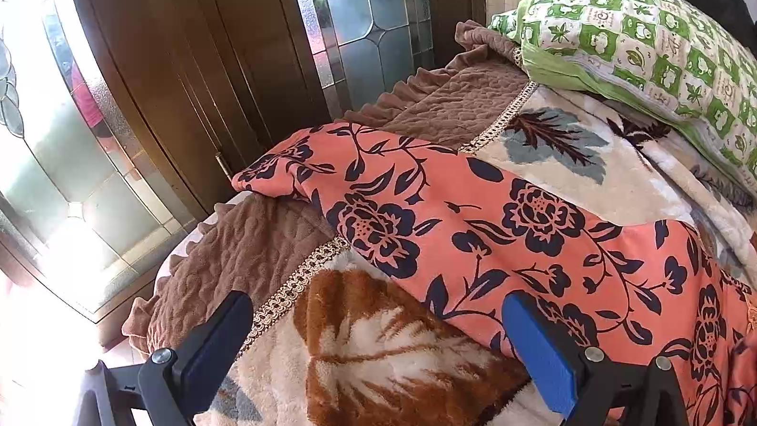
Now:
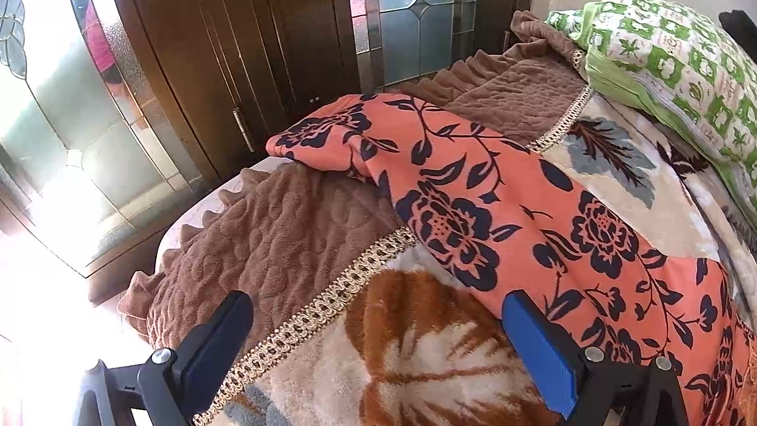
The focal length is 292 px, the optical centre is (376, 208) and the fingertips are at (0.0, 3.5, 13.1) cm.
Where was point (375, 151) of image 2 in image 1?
[309, 174]
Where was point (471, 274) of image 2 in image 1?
[390, 265]
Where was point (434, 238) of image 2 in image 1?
[357, 239]
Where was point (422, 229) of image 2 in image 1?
[347, 232]
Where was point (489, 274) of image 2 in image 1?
[409, 264]
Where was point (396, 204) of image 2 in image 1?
[326, 215]
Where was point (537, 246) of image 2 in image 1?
[457, 234]
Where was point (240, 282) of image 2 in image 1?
[215, 293]
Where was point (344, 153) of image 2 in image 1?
[287, 180]
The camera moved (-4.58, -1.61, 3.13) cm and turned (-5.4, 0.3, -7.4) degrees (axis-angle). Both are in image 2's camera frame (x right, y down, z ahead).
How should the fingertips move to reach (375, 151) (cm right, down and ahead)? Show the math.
Match in image 1: (309, 174)
Lens distortion: small
Without the rotation = (309, 174) rotated by (5.4, -0.3, 7.4) degrees = (313, 137)
Parallax in x = 313 - 375 = -62 px
Pixels from centre = 313 - 376 = -63 px
Depth = (focal length × move right - pixels from centre × move ahead) / parallax = (292 × (-4.58) - (-63) × 3.13) / (-62) = (-1337.36 - (-197.19)) / (-62) = -1140.17 / (-62) = 18.4 cm
Right of the camera = (x - centre x) × depth / focal length = (375 - 376) × 18.4 / 292 = -0.1 cm
Down from the camera = (y - centre y) × depth / focal length = (151 - 208) × 18.4 / 292 = -3.6 cm
From the fingertips = (right, down, depth) - fingertips = (-0.1, -3.6, 18.4) - (0.0, 3.5, 13.1) = (-0.1, -7.1, 5.3) cm
Between the fingers? no
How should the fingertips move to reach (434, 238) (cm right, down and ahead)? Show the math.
Match in image 1: (357, 239)
Lens distortion: small
Without the rotation = (357, 239) rotated by (5.4, -0.3, 7.4) degrees = (354, 209)
Parallax in x = 354 - 434 = -80 px
Pixels from centre = 354 - 376 = -22 px
Depth = (focal length × move right - pixels from centre × move ahead) / parallax = (292 × (-4.58) - (-22) × 3.13) / (-80) = (-1337.36 - (-68.86)) / (-80) = -1268.5 / (-80) = 15.9 cm
Right of the camera = (x - centre x) × depth / focal length = (434 - 376) × 15.9 / 292 = 3.2 cm
Down from the camera = (y - centre y) × depth / focal length = (238 - 208) × 15.9 / 292 = 1.6 cm
From the fingertips = (right, down, depth) - fingertips = (3.2, 1.6, 15.9) - (0.0, 3.5, 13.1) = (3.2, -1.9, 2.8) cm
Between the fingers? no
